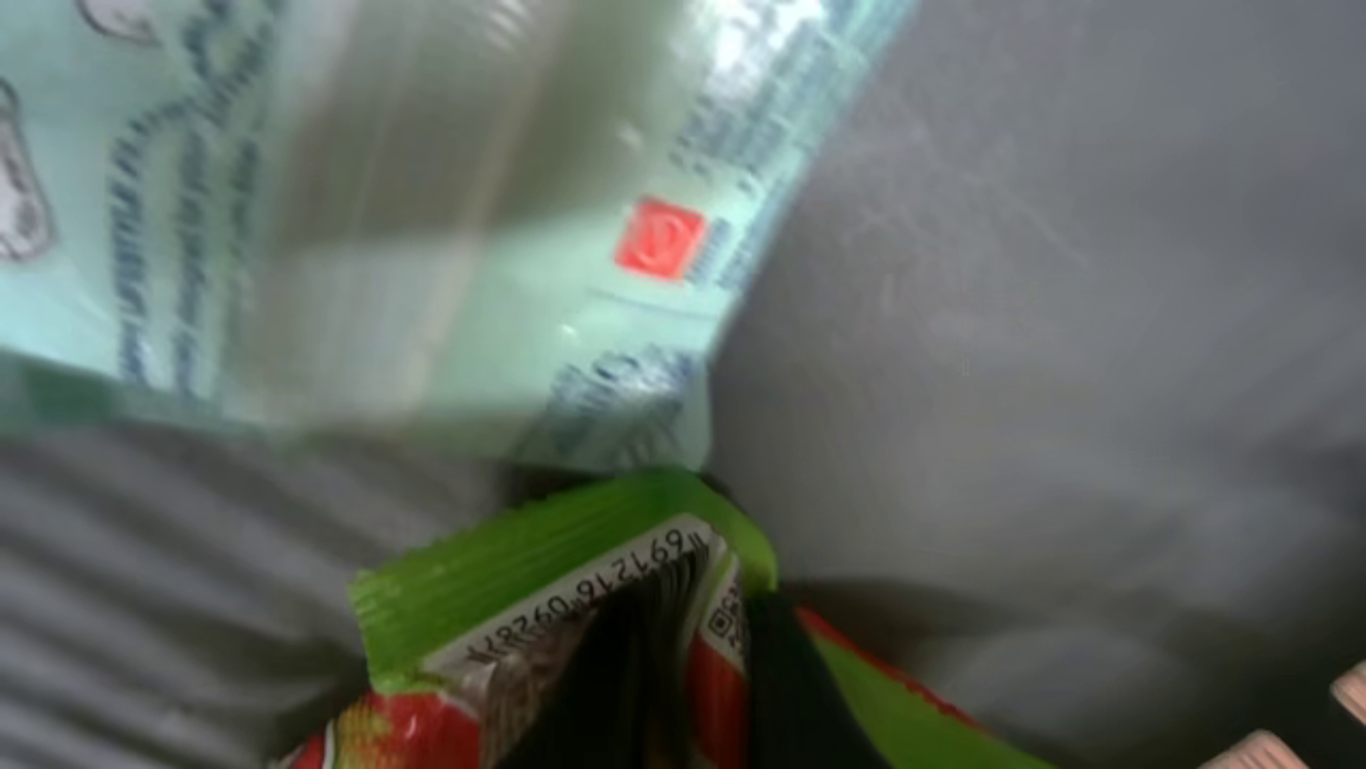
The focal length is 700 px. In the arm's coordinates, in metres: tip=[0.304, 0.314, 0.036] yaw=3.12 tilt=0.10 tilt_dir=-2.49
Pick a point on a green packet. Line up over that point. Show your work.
Green packet: pixel (477, 594)
Going straight down, the gripper lands at: (673, 556)
Gap right in the image ≈ -0.025 m
Gap up in the image ≈ 0.011 m (measured in the arm's xy plane; from this camera angle, the point appears below the landing spot)
Image right, in the arm's axes = (cos(yaw), sin(yaw)) = (cos(3.12), sin(3.12)) = (-1.000, 0.022)
Image up, in the arm's axes = (-sin(yaw), cos(yaw)) = (-0.022, -1.000)
Move = gap right × image right + gap up × image up = -0.025 × (-1.000, 0.022) + 0.011 × (-0.022, -1.000) = (0.025, -0.012) m
New position = tip + move = (0.304, 0.314) + (0.025, -0.012) = (0.329, 0.302) m
Length of the move = √(0.025² + (-0.012)²) = 0.028 m
Lined up to begin with (within 0.02 m)? 0.028 ≥ 0.02, so no
